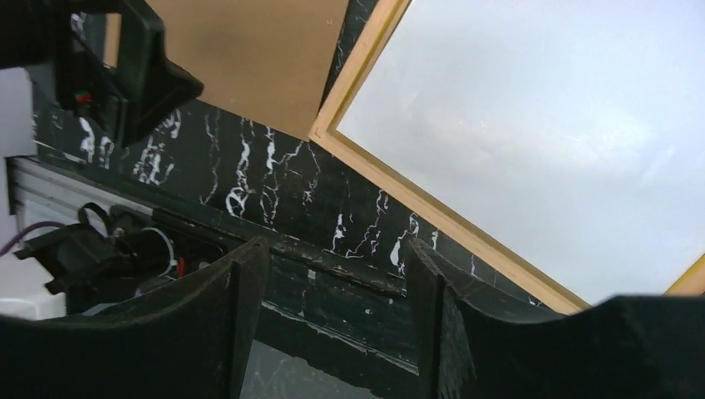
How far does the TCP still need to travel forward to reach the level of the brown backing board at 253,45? The brown backing board at 253,45: 285 millimeters.
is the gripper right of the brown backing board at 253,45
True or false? true
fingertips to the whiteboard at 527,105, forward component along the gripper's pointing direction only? It's 169 millimeters.
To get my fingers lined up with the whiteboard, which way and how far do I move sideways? Roughly 155 millimeters right for the whiteboard.
